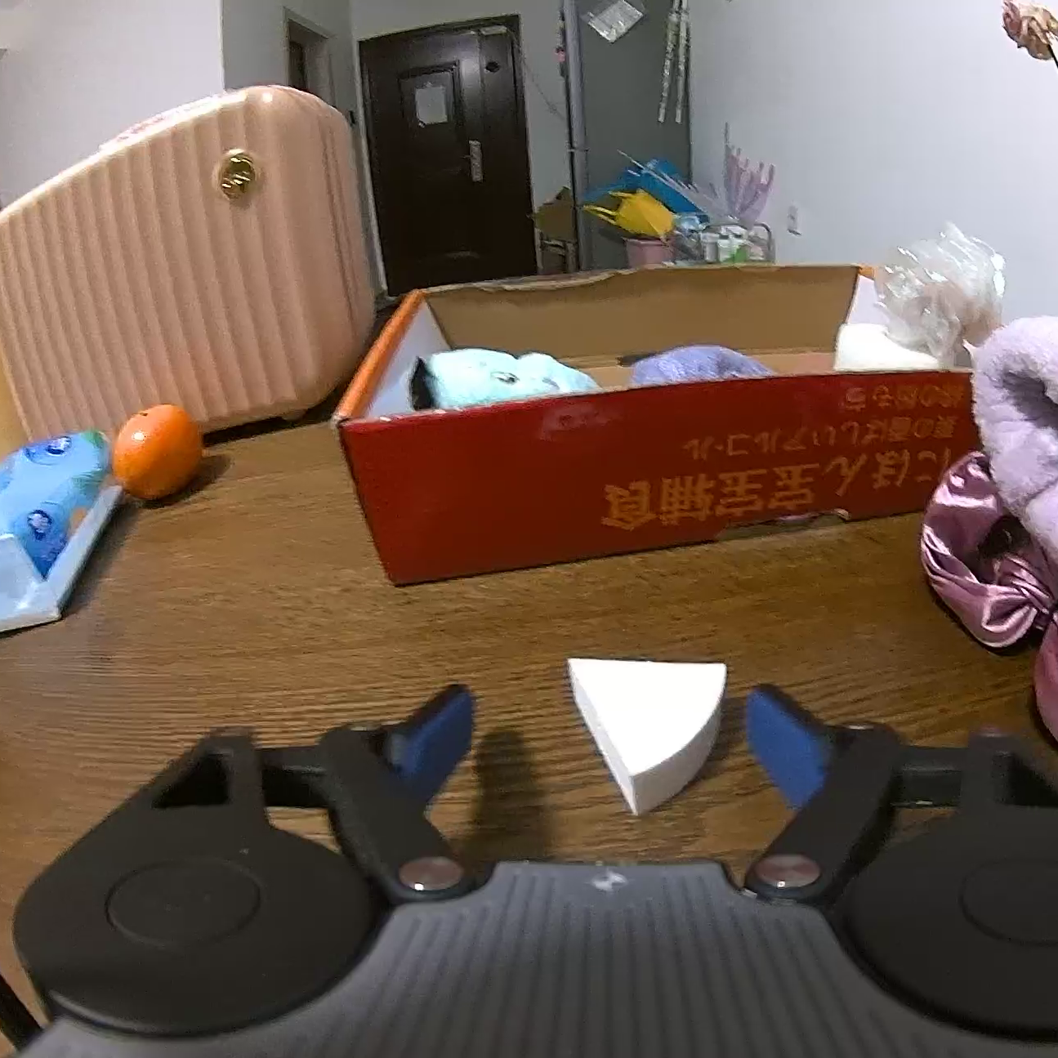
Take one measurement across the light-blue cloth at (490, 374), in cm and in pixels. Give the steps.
Real size ≈ 7.5 cm
Edges: (428, 382), (565, 365)
Size in the image = √((565 − 428)² + (382 − 365)²) = 138 px
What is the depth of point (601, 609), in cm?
21.6
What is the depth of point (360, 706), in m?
0.182
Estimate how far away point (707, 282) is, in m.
0.395
